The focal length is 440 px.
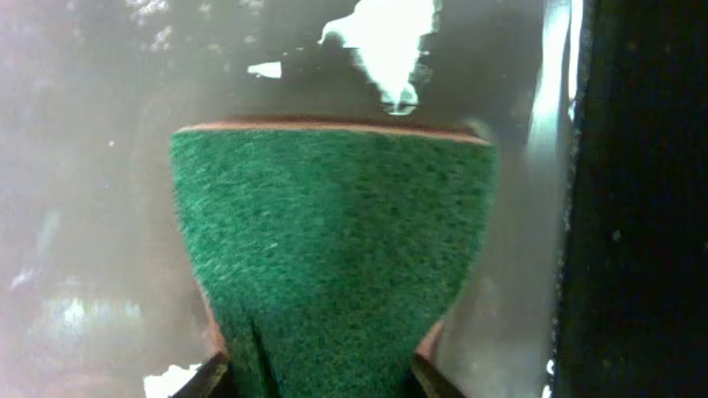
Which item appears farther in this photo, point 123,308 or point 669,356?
point 123,308

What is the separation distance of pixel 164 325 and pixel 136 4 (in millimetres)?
75

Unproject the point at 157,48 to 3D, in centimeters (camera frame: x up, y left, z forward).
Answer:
(3.3, 4.3, 9.4)

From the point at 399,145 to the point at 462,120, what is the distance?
0.97 inches

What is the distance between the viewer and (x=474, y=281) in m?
0.10

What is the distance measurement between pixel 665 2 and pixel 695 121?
0.02m

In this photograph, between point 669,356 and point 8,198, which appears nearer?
point 669,356

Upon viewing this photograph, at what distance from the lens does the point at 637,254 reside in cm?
8.4

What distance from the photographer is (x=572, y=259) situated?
101 millimetres

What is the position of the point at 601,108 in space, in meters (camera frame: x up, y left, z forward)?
(0.018, -0.049, 0.093)

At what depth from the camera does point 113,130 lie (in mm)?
97

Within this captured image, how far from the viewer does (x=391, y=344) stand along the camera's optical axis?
3.31 inches

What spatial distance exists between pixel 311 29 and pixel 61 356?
10.4 cm

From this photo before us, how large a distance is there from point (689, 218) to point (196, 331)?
0.338ft

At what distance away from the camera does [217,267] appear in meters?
0.08

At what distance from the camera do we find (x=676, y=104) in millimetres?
76

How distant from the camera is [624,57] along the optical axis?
87mm

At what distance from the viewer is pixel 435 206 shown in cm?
8.2

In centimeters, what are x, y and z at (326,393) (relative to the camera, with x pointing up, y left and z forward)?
(-3.8, 0.6, 8.4)

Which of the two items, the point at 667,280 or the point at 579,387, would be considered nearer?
the point at 667,280

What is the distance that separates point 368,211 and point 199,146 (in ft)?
0.11
